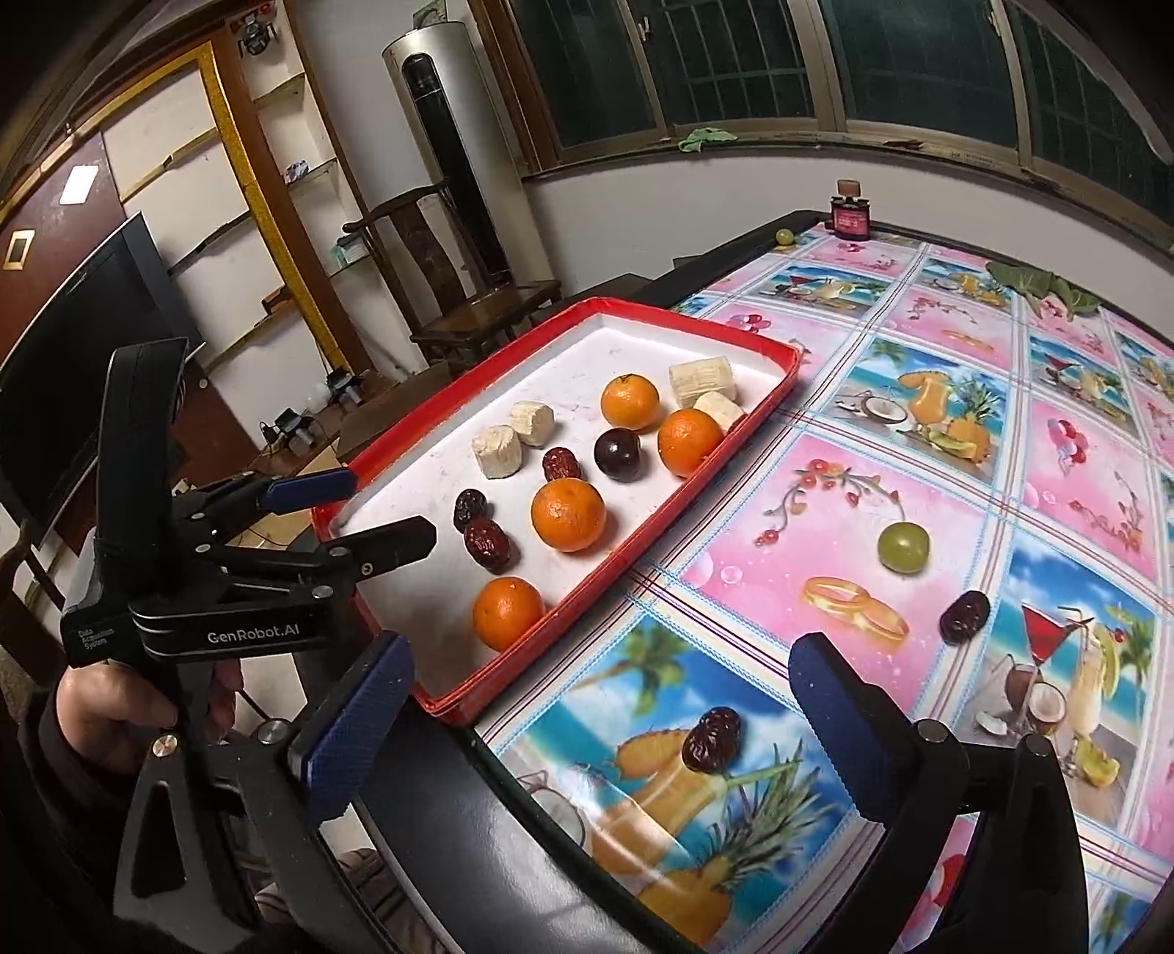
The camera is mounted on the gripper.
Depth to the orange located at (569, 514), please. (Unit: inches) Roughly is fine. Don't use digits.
eight inches

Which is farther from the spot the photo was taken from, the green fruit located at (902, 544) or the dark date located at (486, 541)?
the dark date

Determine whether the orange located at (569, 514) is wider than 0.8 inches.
yes

